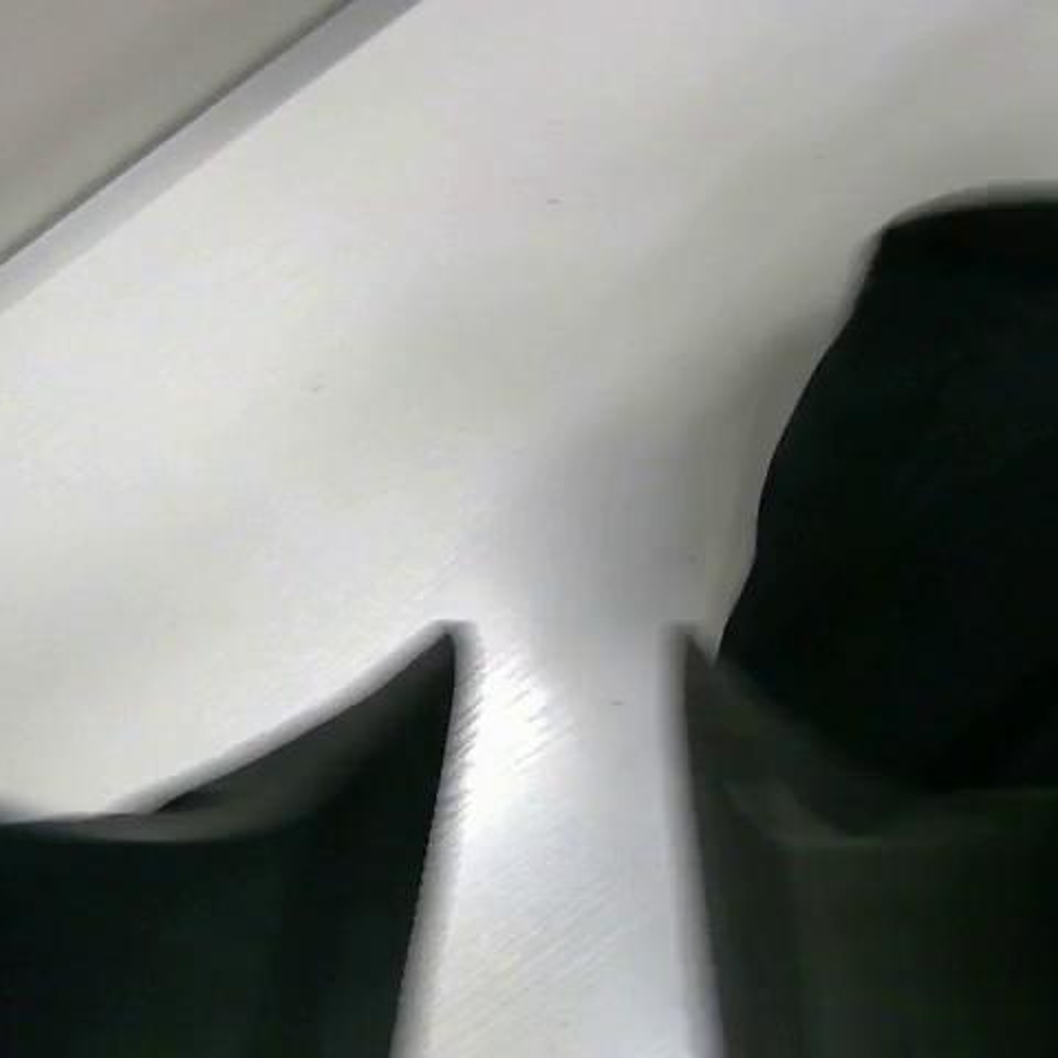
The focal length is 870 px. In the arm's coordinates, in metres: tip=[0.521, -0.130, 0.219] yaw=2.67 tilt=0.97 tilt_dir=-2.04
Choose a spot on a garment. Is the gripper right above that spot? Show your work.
Garment: at (1028, 578)
Where the gripper would land: (590, 623)
Gap right in the picture: about 0.170 m
Gap up in the picture: about 0.019 m
Picture right, in the arm's axes = (cos(yaw), sin(yaw)) = (cos(2.67), sin(2.67)) = (-0.891, 0.454)
Picture up, in the arm's axes = (-sin(yaw), cos(yaw)) = (-0.454, -0.891)
Move = gap right * picture right + gap up * picture up = 0.170 * (-0.891, 0.454) + 0.019 * (-0.454, -0.891) = (-0.160, 0.060) m
New position = tip + move = (0.521, -0.130) + (-0.160, 0.060) = (0.361, -0.070) m
Length of the move = sqrt((-0.160)^2 + 0.060^2) = 0.171 m
Lined up (within 0.02 m)? 0.171 >= 0.02, so no
